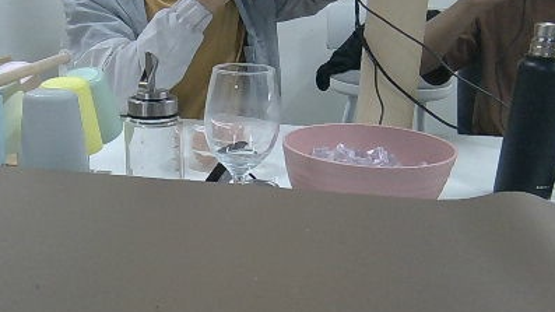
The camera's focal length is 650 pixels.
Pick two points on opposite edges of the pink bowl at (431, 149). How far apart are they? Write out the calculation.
Actual size ≈ 17.6 cm
Edge pixels: (285, 153), (452, 165)
Size in the image = sqrt((452 - 285)^2 + (165 - 153)^2) = 167 px
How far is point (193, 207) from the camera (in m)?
0.53
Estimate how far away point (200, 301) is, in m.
0.39
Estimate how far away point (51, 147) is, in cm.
67.7
